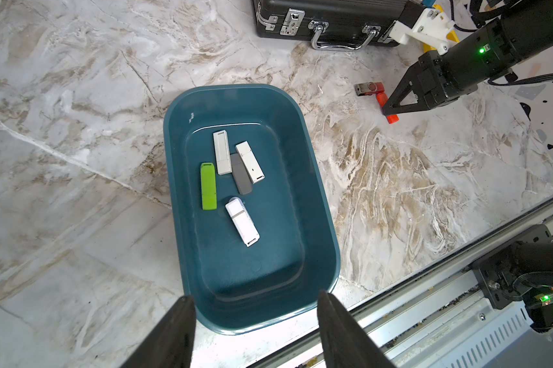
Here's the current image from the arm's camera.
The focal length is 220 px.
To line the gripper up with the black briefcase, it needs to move 5.0 in right.
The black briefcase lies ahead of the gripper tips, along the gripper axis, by 13.9 in.
